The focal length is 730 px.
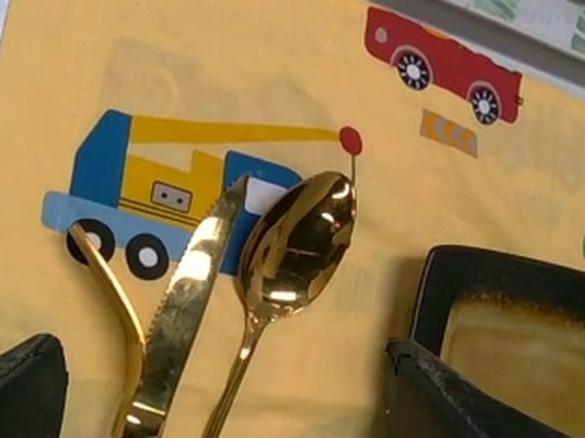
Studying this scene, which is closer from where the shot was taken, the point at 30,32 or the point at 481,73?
the point at 30,32

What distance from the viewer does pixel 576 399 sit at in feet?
1.284

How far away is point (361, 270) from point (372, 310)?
20mm

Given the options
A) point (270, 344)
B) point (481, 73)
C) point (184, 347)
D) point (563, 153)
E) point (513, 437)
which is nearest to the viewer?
point (513, 437)

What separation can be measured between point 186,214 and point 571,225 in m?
0.229

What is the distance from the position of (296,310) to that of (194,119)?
3.59 inches

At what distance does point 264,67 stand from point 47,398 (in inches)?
8.55

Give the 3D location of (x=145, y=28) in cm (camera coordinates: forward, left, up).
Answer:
(29.6, 5.9, 7.6)

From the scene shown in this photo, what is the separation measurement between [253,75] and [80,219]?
100mm

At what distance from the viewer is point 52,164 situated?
10.66 inches

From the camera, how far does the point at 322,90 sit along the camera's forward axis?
336 mm

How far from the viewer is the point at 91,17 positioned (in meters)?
0.285

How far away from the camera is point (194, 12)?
1.011 ft

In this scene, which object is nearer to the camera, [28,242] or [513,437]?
[513,437]

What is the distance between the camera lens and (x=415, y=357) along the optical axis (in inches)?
5.09

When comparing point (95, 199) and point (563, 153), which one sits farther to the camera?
point (563, 153)

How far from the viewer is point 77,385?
265 millimetres

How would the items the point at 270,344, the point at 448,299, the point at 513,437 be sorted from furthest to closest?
the point at 448,299 → the point at 270,344 → the point at 513,437

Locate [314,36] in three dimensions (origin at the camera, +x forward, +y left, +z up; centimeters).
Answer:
(33.8, -1.0, 8.2)

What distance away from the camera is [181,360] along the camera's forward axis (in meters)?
0.286

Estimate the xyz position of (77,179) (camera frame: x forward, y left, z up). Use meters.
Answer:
(0.275, 0.082, 0.015)

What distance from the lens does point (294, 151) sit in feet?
1.067

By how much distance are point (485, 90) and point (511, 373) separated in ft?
0.481
